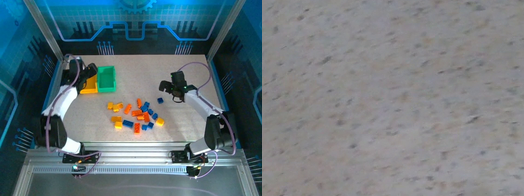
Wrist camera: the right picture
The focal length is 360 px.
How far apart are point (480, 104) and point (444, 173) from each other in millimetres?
45

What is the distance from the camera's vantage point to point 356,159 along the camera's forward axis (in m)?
0.218

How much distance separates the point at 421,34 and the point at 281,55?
9.6 centimetres

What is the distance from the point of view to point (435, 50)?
22.8 cm

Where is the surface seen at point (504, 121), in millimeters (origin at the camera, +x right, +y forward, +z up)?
(63, 208, -14)

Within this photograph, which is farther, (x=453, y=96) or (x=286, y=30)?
(x=286, y=30)

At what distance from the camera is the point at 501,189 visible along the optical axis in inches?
7.78

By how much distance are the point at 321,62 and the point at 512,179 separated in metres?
0.139

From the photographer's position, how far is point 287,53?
0.249 metres

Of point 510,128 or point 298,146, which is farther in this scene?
point 298,146

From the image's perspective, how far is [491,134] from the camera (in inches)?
8.15

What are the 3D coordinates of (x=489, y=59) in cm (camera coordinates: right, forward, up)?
(5.7, 22.0, 2.2)

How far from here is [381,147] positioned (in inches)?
8.56

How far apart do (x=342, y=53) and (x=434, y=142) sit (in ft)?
0.276

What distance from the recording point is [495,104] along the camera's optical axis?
0.695 ft

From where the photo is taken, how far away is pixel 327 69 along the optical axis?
239mm

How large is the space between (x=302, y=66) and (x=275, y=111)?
0.035 meters

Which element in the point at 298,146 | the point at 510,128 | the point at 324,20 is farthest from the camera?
the point at 324,20

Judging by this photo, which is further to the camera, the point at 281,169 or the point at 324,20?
the point at 324,20

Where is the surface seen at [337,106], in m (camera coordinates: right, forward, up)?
(-0.035, 0.230, -0.006)

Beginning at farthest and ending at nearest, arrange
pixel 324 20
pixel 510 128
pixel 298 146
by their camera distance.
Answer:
pixel 324 20
pixel 298 146
pixel 510 128

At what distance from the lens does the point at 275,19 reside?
25.9 centimetres
